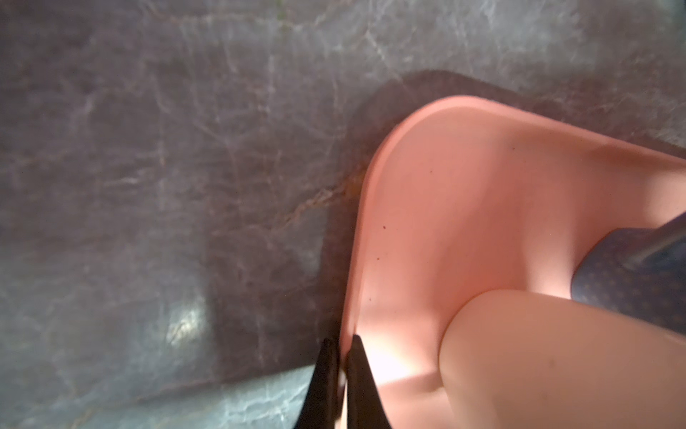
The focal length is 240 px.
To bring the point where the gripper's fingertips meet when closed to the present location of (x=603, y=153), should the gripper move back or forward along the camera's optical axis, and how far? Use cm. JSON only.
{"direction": "forward", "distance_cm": 2.0}

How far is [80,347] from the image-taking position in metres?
0.074

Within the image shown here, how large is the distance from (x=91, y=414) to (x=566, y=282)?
0.210 m

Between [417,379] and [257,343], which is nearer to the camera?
[257,343]

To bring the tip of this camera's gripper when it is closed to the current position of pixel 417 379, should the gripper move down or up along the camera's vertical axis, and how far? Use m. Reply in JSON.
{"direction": "down", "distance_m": 0.020}

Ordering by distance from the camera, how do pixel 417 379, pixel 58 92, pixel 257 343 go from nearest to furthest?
pixel 58 92 < pixel 257 343 < pixel 417 379

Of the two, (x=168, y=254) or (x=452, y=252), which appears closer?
(x=168, y=254)

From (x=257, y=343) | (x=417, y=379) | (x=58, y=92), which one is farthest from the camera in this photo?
(x=417, y=379)

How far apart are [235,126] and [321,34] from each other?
3.8 cm

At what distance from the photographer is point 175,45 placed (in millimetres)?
66

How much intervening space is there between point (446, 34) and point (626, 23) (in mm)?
95

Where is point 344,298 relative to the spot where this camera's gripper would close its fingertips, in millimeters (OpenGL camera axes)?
(2, 19, -2)

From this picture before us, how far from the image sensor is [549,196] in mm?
112

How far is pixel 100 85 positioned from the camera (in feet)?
0.209

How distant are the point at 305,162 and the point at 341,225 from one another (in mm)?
25

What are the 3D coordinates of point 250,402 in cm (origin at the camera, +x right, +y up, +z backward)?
(-3.5, -6.8, -9.3)

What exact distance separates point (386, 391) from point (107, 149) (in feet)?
0.420

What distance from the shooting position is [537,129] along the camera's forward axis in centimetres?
9.9

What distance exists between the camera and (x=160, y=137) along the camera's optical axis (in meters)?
0.069

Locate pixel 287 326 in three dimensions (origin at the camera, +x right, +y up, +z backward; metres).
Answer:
(-0.020, -0.040, -0.091)

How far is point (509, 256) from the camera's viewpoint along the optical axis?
113 millimetres

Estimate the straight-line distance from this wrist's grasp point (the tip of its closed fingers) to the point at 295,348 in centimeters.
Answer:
1.7

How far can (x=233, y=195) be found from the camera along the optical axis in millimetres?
78

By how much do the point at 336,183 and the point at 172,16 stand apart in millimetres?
63

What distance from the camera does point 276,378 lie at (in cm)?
9.4

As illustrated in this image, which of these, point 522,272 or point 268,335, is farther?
point 522,272

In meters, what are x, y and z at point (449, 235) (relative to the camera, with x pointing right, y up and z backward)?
(0.046, -0.009, -0.102)
